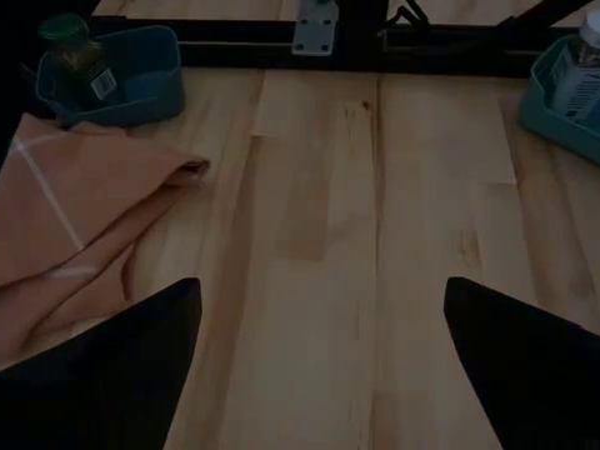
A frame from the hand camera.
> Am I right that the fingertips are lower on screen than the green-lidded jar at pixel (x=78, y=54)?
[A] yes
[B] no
[A]
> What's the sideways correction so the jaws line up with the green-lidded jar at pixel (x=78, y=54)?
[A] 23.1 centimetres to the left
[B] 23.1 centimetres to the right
[A]
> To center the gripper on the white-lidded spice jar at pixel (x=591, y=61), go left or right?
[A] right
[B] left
[A]
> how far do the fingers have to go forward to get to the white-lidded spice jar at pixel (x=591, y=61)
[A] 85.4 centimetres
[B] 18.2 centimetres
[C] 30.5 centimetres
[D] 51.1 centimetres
[C]
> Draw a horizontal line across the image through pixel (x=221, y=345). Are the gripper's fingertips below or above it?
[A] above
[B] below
[A]
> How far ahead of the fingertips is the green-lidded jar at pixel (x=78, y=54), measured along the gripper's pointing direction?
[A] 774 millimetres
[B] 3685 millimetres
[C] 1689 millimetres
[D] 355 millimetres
[D]
